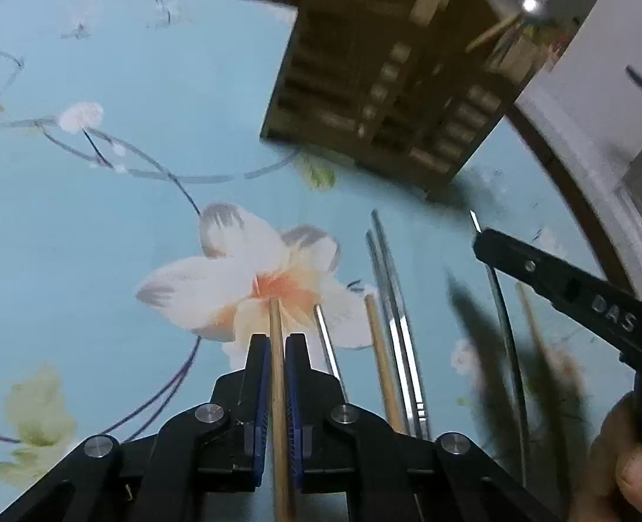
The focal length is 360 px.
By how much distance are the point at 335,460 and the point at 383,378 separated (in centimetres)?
10.6

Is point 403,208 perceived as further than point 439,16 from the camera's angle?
Yes

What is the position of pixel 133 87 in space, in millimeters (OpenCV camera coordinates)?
(-132, -127, 215)

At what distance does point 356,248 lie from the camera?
208mm

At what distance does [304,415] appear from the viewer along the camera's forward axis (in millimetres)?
78

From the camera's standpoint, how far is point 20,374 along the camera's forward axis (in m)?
0.100

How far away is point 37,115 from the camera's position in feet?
0.549

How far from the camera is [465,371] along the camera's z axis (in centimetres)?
19.2

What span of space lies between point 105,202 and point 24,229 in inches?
1.79

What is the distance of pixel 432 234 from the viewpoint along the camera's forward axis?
24.6 cm

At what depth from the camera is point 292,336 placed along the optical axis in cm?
12.1

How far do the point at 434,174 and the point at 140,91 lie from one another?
22.2 cm

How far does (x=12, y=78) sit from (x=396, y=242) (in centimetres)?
31.3

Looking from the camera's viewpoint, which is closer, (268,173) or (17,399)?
(17,399)

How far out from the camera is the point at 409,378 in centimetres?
17.4

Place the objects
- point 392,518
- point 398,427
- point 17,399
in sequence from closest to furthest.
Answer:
point 392,518
point 17,399
point 398,427

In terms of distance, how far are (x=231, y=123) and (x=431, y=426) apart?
221mm

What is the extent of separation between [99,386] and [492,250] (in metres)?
0.196

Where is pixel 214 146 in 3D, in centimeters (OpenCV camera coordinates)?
(-6.5, -7.2, 21.1)

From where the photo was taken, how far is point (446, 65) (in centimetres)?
18.2

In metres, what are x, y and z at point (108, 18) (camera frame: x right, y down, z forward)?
(-0.211, -0.253, 0.263)

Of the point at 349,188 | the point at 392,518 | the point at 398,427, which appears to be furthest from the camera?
the point at 349,188
